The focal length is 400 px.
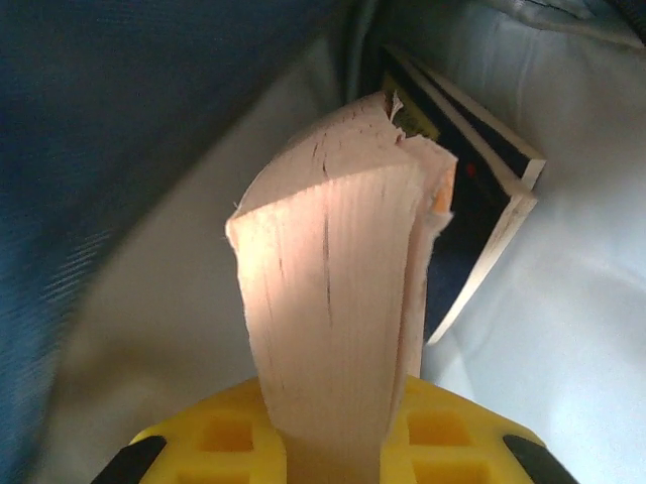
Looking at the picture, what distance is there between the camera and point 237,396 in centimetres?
7.6

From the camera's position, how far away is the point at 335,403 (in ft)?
0.207

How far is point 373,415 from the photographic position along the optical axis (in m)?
0.063

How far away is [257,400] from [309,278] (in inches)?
1.22

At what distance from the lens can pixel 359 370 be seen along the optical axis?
0.061 m

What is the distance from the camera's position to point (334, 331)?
0.060 meters

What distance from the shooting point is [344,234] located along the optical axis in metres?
0.056

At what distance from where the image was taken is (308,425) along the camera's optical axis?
0.211 feet

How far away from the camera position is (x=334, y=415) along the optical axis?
6.4 centimetres

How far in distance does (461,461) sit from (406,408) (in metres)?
0.015

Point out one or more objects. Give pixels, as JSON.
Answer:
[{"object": "thick book", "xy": [462, 217]}]

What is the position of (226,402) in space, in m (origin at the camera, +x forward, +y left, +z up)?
(0.074, 0.018, -0.029)

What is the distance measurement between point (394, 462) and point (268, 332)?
2.6 centimetres

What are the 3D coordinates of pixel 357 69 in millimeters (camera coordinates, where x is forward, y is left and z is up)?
(309, -27, 138)
